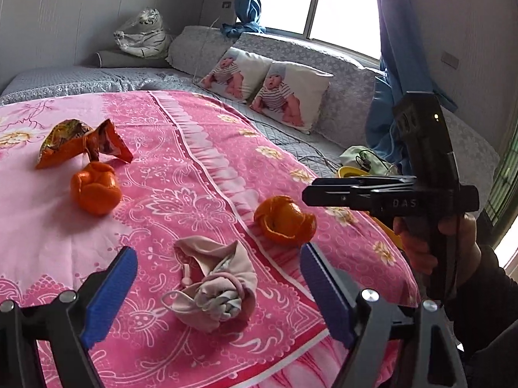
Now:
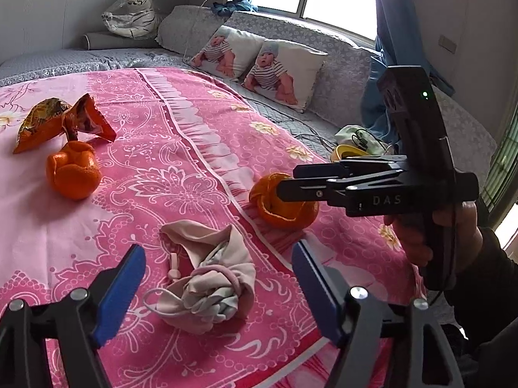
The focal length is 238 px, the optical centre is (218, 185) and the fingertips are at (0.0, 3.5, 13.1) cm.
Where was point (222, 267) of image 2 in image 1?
[229, 274]
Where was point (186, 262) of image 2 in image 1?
[197, 271]
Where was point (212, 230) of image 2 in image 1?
[220, 245]
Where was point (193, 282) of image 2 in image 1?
[203, 286]
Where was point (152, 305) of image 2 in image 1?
[169, 305]
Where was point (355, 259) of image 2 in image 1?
[350, 272]
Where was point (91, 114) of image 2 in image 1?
[110, 137]
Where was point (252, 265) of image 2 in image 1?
[255, 275]
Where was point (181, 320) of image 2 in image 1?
[194, 317]
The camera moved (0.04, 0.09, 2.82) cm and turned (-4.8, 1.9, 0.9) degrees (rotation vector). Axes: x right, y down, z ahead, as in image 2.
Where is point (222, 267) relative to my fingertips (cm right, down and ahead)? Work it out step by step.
Same point in image 1: (229, 274)
Lens distortion: too large to triangulate
Depth ~ 12.7 cm
Right of the camera ~ 0.2 cm
Down from the camera ~ 4.6 cm
Offset = (right, down, depth) - fingertips = (0.2, 4.6, 12.7) - (0.0, 3.5, 13.1) = (0.2, 1.1, -0.4) cm
If I closed now, would that point be between the fingertips? yes
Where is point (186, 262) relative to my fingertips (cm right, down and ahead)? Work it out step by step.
Same point in image 1: (197, 271)
Lens distortion: too large to triangulate
Depth ~ 16.5 cm
Right of the camera ~ -2.4 cm
Down from the camera ~ 5.6 cm
Offset = (right, down, depth) - fingertips = (-2.4, 5.6, 16.5) - (0.0, 3.5, 13.1) = (-2.4, 2.1, 3.4) cm
If I closed now, would that point be between the fingertips? no
